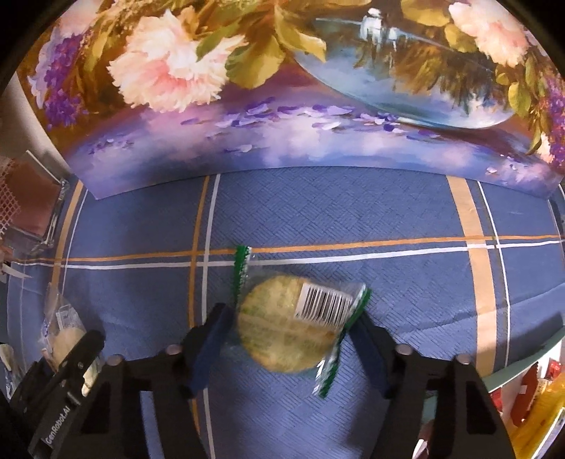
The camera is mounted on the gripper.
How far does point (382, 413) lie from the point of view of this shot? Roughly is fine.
10 cm
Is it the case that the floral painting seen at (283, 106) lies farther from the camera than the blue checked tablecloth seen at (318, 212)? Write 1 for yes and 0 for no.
0
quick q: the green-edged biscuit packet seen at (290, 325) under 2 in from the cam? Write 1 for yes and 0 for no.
0
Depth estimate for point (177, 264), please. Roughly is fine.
14 cm
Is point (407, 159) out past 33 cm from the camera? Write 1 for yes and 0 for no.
0
